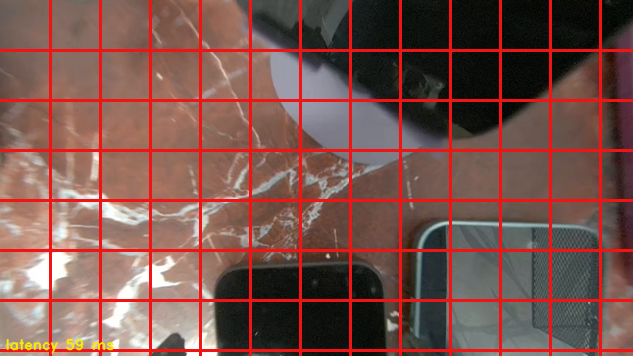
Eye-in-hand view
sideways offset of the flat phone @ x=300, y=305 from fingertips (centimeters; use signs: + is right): 0.4
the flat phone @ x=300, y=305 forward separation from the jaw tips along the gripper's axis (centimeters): 1.5
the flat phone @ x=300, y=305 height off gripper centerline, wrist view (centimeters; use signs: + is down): -0.3
